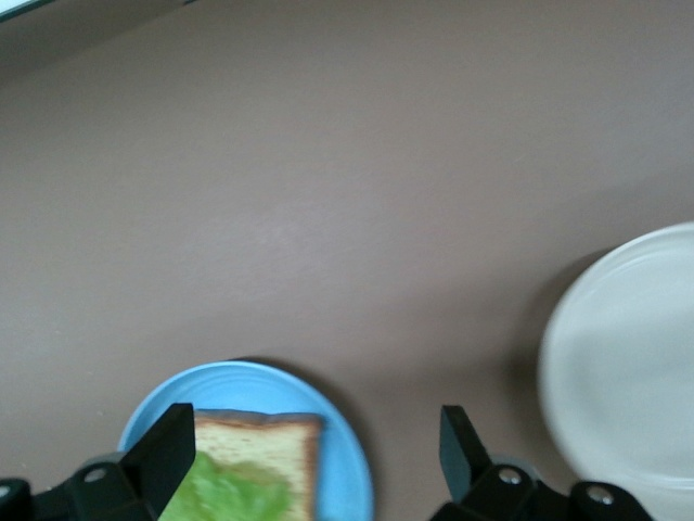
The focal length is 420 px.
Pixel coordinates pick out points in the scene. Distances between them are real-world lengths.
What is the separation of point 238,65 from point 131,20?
0.11 m

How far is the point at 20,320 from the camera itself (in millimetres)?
366

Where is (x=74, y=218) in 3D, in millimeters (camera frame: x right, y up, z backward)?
(-237, 38, -358)

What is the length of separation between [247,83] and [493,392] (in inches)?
11.99

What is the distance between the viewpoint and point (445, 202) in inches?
12.25

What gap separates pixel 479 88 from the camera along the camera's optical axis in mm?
308

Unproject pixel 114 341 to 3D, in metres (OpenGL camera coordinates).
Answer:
(-0.199, -0.067, -0.352)

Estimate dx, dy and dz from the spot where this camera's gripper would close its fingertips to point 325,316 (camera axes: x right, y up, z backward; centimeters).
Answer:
(-0.8, 1.8, -16.1)

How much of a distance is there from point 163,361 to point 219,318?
0.06m

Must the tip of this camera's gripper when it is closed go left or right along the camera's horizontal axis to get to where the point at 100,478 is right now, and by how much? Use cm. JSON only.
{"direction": "left", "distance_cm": 5.1}

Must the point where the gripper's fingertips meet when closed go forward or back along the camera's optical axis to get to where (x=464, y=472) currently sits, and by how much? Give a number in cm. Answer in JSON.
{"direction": "back", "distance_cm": 4.5}

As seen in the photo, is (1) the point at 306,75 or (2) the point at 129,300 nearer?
(1) the point at 306,75

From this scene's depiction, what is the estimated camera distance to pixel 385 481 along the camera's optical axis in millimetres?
317

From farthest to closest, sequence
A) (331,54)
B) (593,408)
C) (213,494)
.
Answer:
(331,54)
(213,494)
(593,408)

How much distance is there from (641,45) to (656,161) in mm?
82

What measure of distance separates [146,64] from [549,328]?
15.03 inches

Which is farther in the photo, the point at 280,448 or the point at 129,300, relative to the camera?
the point at 129,300

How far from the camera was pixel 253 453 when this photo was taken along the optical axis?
1.010ft

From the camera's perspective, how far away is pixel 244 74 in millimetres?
335

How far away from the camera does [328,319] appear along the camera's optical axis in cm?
32.4

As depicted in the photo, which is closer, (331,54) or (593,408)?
(593,408)

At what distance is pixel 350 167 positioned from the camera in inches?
12.68

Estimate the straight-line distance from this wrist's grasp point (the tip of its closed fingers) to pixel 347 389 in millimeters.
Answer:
162

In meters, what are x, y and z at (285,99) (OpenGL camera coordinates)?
(-0.050, 0.129, -0.330)

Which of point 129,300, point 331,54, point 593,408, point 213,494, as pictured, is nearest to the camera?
point 593,408

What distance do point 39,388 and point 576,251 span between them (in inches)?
17.79

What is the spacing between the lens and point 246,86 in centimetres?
33.5
